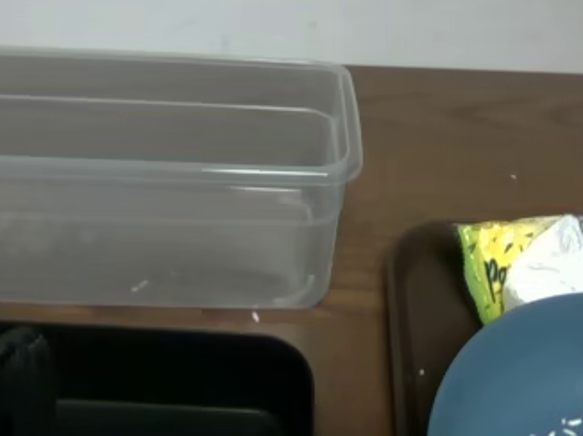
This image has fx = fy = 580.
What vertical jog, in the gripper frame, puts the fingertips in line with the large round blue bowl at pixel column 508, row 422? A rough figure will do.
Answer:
Down: 0.14 metres
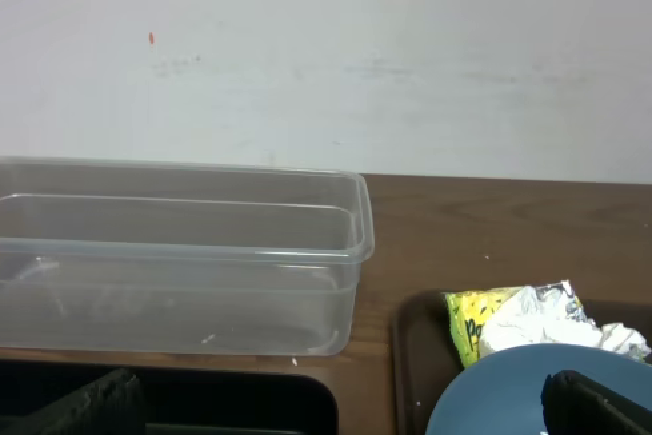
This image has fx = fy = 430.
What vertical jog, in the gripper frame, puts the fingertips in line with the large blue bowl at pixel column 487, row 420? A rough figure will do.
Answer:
Down: 0.14 metres
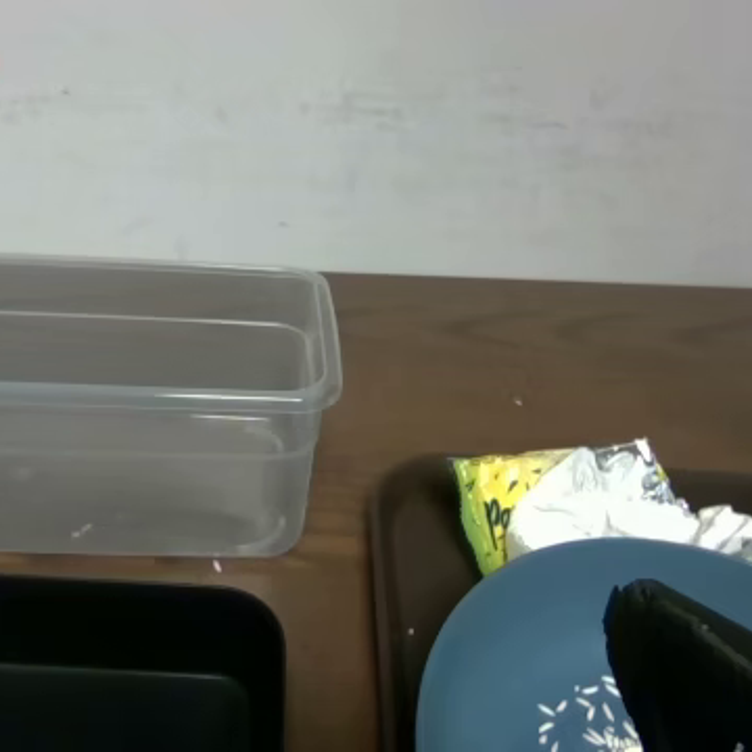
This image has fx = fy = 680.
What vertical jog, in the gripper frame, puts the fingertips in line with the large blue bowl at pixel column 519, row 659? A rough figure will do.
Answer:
Down: 0.14 metres
